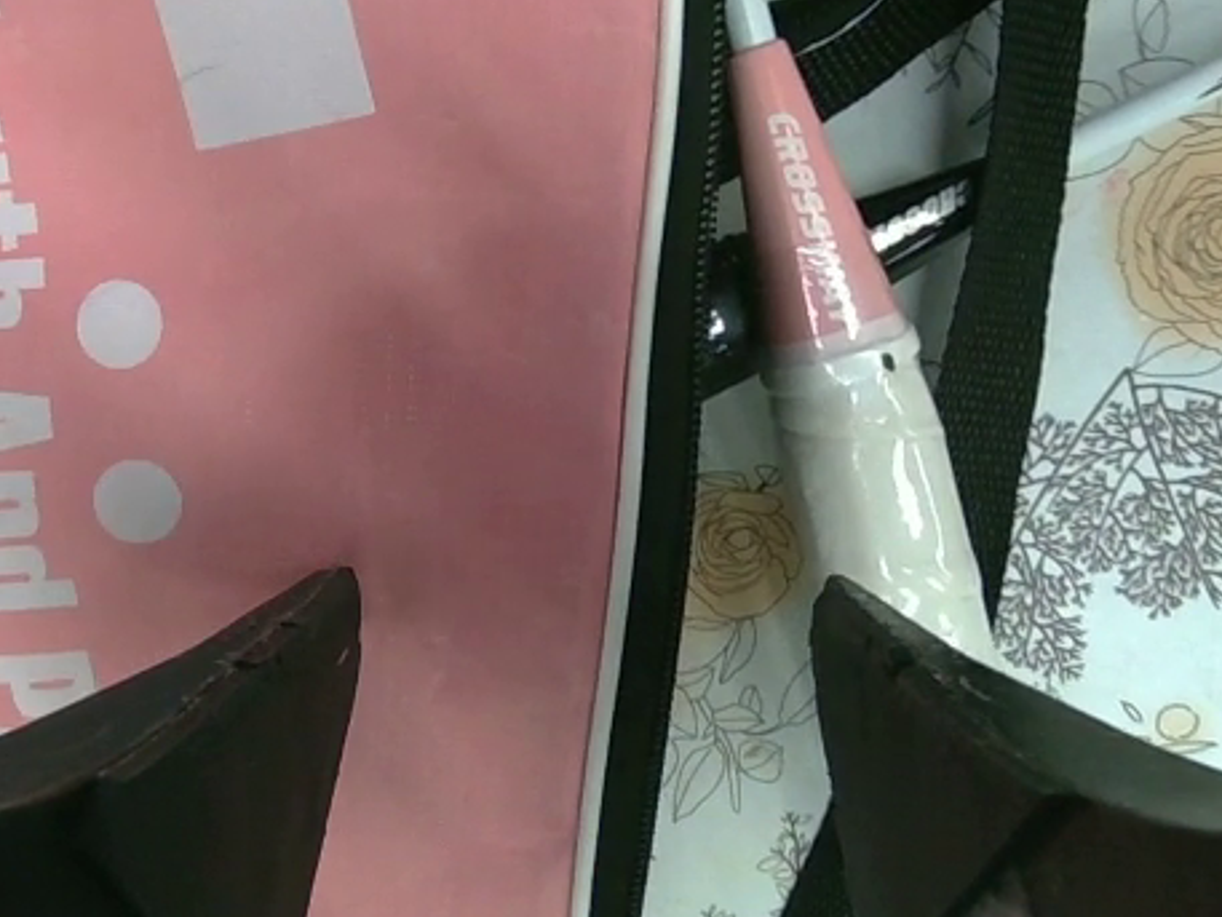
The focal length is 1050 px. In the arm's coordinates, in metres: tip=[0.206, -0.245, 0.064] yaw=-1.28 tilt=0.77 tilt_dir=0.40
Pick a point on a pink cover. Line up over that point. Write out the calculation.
Pink cover: pixel (188, 228)
Where the gripper would land: (582, 592)
Gap right in the picture ~ -0.053 m
Gap up in the picture ~ 0.051 m
Picture right, in the arm's axes = (cos(yaw), sin(yaw)) = (cos(-1.28), sin(-1.28)) = (0.287, -0.958)
Picture up, in the arm's axes = (-sin(yaw), cos(yaw)) = (0.958, 0.287)
Move = gap right * picture right + gap up * picture up = -0.053 * (0.287, -0.958) + 0.051 * (0.958, 0.287) = (0.034, 0.065) m
Target = tip + move = (0.206, -0.245) + (0.034, 0.065) = (0.240, -0.180) m
Length of the move = sqrt(0.034**2 + 0.065**2) = 0.073 m
Already lined up (within 0.02 m)? 0.073 >= 0.02, so no
